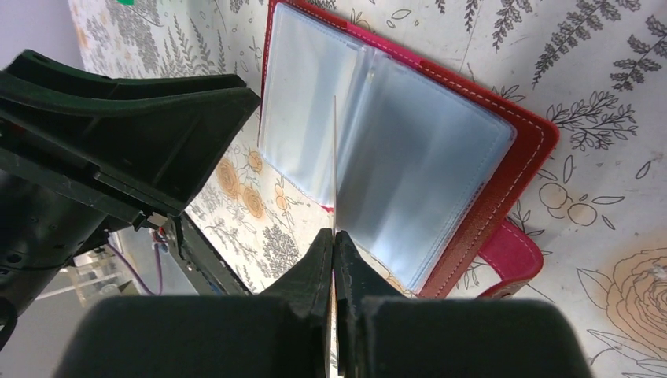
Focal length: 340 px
Camera distance of the point at <145, 27>?
Answer:
roughly 33.2 cm
Tell me if the point at <439, 117> is beyond 30 cm from the camera. Yes or no?
Answer:
no
What's the length of the vector from the point at <650, 356> to the point at <370, 135>?
Answer:
roughly 12.9 cm
How far into the scene is the point at <495, 35>, counting from the camera?
Answer:
roughly 11.7 cm
Based on this photo, what's the distance between the point at <607, 124> and the point at <439, 117>?
Answer:
roughly 5.2 cm
The point at <607, 124> nearer to the lens than the point at <554, 251>? Yes or no?
Answer:
yes
please estimate depth for the point at <370, 135>
Answer:
roughly 15.7 cm
